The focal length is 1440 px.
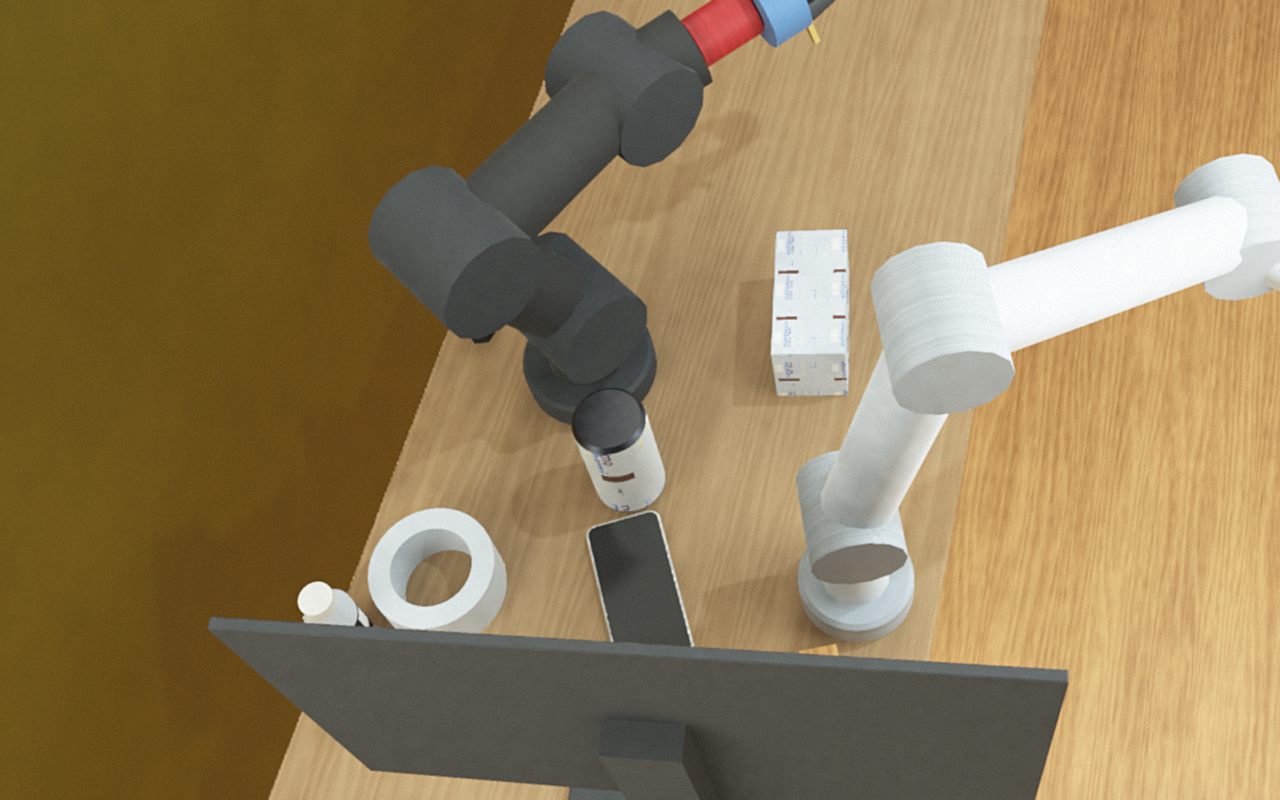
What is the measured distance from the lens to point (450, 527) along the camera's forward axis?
129.8 cm

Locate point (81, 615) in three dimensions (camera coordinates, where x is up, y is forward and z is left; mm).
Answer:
(-222, 1478, 575)

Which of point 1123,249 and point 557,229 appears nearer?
point 1123,249

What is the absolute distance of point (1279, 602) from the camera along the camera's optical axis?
2119 millimetres

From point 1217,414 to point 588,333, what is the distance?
1406 millimetres

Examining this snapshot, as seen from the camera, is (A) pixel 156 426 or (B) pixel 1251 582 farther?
(B) pixel 1251 582

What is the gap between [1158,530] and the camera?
2204 mm

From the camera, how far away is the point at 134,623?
1.570 metres

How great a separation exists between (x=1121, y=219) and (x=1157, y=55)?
38.5cm

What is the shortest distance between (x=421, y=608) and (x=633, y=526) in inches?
8.05

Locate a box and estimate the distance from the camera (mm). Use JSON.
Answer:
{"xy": [811, 313], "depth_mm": 1316}

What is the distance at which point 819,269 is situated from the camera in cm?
133.9

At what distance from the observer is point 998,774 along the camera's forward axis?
3.115 feet

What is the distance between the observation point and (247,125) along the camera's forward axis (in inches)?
64.44

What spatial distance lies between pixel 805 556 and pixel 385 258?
0.437 meters

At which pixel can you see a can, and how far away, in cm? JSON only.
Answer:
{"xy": [619, 449], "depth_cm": 122.8}

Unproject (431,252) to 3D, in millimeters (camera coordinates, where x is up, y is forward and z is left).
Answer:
(114, 1108, 161)

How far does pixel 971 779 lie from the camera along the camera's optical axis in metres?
0.967

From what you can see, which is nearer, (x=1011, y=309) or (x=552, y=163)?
(x=1011, y=309)
